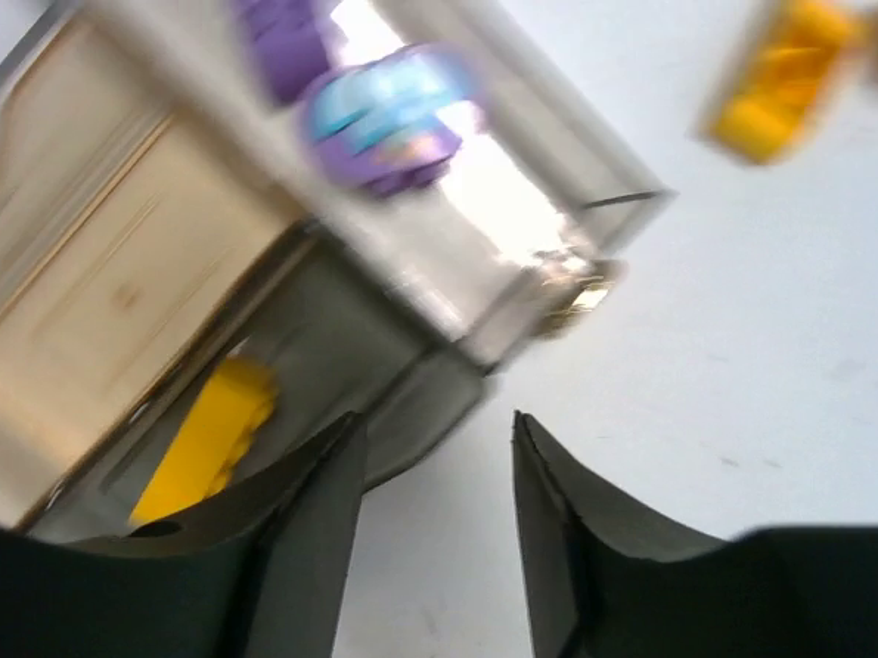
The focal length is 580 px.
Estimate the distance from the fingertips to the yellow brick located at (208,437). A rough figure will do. roughly 0.10 meters
